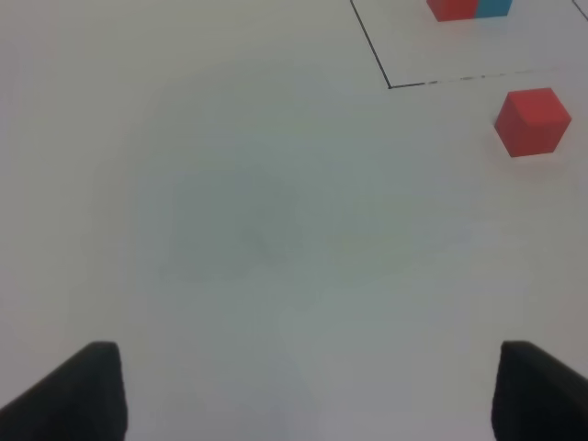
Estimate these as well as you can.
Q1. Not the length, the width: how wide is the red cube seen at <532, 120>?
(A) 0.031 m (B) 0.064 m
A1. B

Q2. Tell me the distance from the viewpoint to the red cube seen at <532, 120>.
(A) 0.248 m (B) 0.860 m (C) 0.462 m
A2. C

